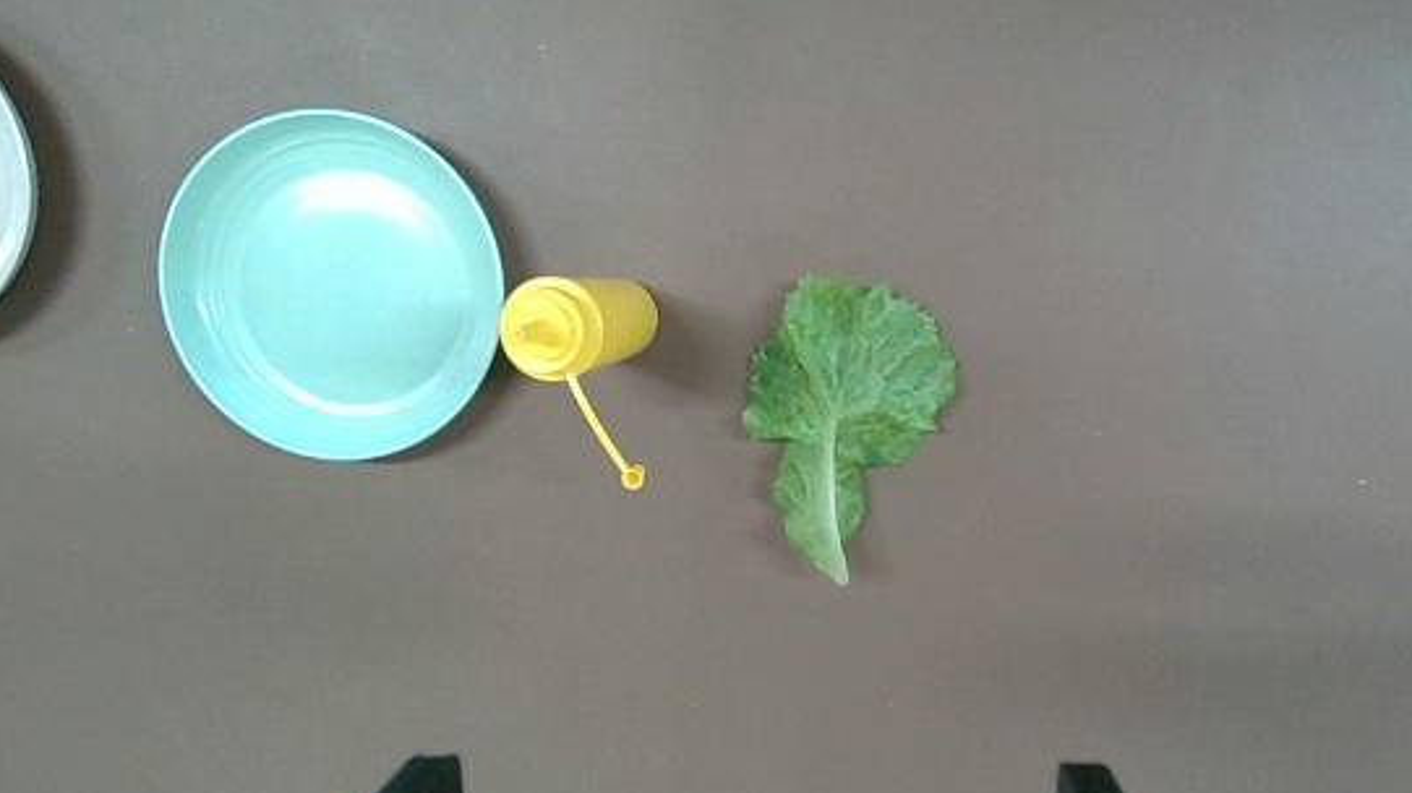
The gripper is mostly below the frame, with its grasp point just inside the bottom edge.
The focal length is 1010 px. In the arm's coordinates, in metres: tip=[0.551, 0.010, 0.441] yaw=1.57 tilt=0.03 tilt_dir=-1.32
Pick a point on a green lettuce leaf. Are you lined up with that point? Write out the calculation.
Green lettuce leaf: at (849, 387)
Going straight down, the gripper lands at: (830, 433)
Offset right in the image ≈ 0.012 m
Offset up in the image ≈ 0.026 m
Image right, in the arm's axes = (cos(yaw), sin(yaw)) = (cos(1.57), sin(1.57)) = (0.001, 1.000)
Image up, in the arm's axes = (-sin(yaw), cos(yaw)) = (-1.000, 0.001)
Move = offset right × image right + offset up × image up = 0.012 × (0.001, 1.000) + 0.026 × (-1.000, 0.001) = (-0.026, 0.012) m
New position = tip + move = (0.551, 0.010) + (-0.026, 0.012) = (0.525, 0.022) m
Distance to move = √((-0.026)² + 0.012²) = 0.029 m
Lined up (within 0.02 m)? 0.029 ≥ 0.02, so no
